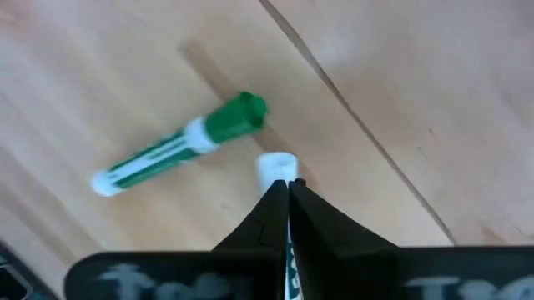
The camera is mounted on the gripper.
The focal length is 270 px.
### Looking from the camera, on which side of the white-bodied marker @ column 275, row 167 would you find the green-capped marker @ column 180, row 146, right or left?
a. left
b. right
a

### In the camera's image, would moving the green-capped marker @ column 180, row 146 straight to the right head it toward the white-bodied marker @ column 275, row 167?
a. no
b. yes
b

